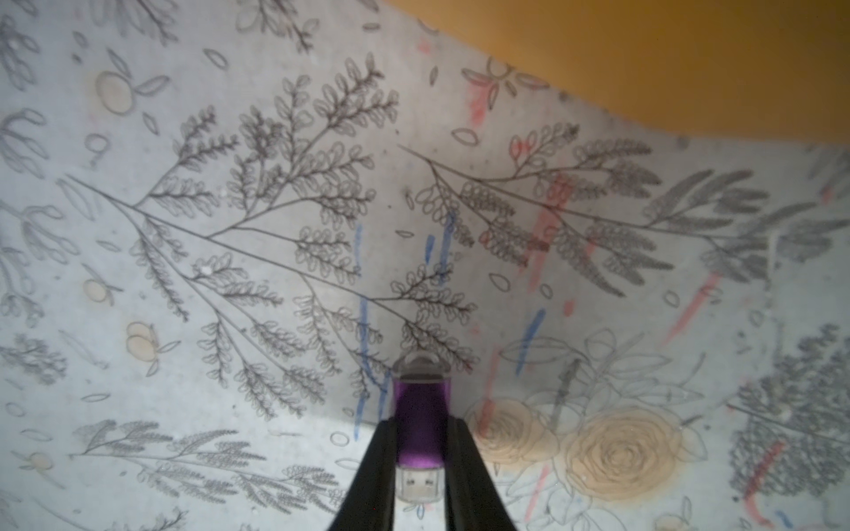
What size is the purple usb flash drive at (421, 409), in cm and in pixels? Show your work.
Physical size ~ 4.8 cm
Edge pixels: (421, 351), (421, 503)
Size in pixels = 503 - 351 = 152 px
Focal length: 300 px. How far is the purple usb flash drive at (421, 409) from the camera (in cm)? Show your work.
Distance = focal length * physical size / size in pixels = 300 * 4.8 / 152 = 9.5 cm
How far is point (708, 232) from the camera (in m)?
0.077
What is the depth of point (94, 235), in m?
0.085
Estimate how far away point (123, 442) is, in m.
0.108
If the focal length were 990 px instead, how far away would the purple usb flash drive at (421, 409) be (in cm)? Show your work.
Distance = focal length * physical size / size in pixels = 990 * 4.8 / 152 = 31.3 cm
